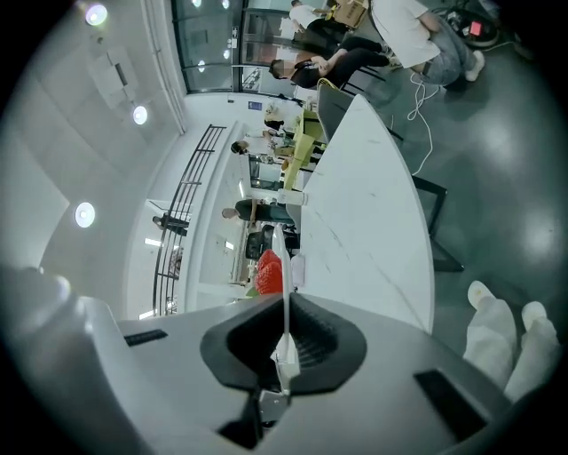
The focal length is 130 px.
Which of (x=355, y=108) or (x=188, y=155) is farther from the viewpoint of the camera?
(x=188, y=155)

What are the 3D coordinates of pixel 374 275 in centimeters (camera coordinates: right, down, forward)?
(19.4, 10.5, 25.8)

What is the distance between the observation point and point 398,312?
17.9 centimetres

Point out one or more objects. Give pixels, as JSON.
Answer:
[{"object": "strawberries", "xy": [270, 273]}, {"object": "plate", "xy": [282, 255]}]

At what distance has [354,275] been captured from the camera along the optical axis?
0.33 m

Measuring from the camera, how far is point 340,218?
0.44 meters

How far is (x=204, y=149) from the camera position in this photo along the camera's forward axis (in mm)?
3935

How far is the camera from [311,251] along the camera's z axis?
2.171ft

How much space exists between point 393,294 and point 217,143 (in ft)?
18.44

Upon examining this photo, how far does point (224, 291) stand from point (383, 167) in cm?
348.3

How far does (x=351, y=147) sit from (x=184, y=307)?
13.202 feet

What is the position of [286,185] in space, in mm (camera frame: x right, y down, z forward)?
(-18, -732, 2272)

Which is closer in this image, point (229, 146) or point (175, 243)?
point (175, 243)

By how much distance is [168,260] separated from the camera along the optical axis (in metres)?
2.95

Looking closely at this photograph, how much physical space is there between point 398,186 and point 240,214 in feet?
7.86

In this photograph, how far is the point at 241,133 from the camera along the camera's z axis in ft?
14.24

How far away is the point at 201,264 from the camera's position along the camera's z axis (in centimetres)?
293.4

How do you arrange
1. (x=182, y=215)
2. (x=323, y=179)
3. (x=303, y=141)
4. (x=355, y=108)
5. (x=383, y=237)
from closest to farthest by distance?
1. (x=383, y=237)
2. (x=355, y=108)
3. (x=323, y=179)
4. (x=303, y=141)
5. (x=182, y=215)
